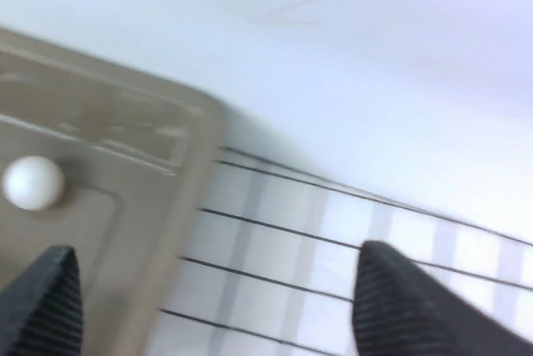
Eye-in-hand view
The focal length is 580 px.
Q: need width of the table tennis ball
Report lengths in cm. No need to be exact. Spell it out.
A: Four centimetres
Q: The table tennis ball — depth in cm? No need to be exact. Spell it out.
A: Thirty-eight centimetres
